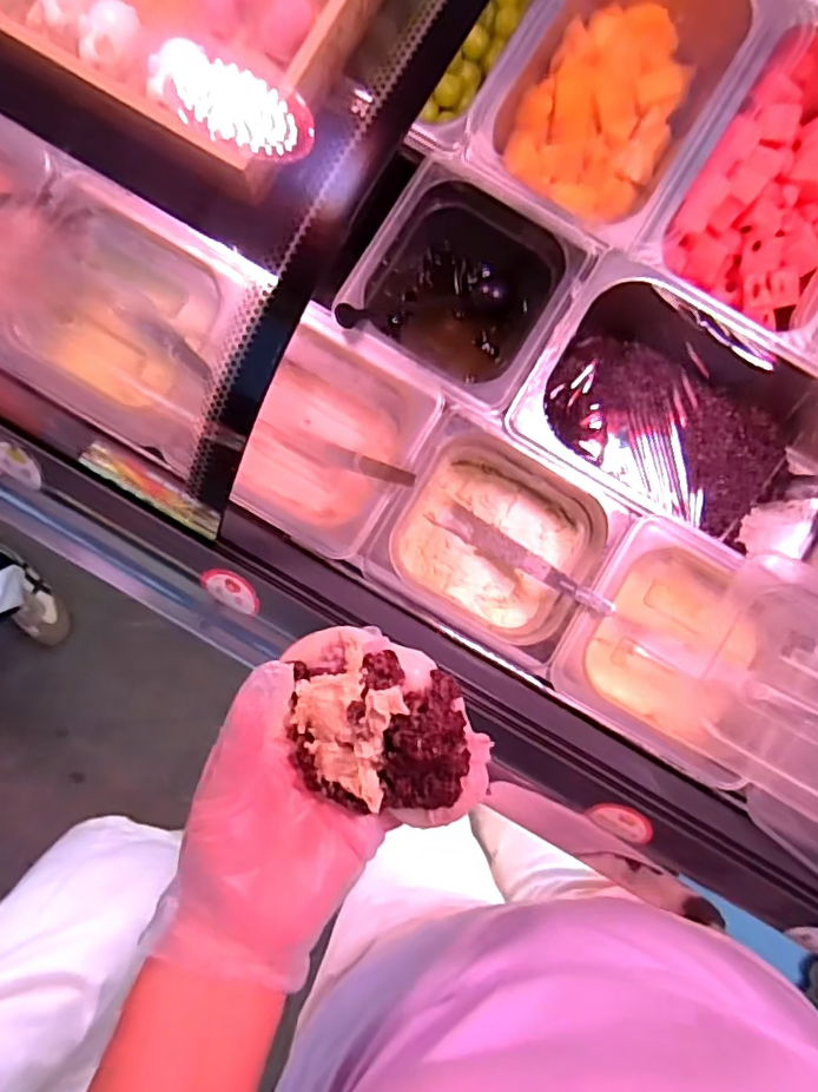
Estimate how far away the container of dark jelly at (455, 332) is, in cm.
57.8
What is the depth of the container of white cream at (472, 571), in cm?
56.3
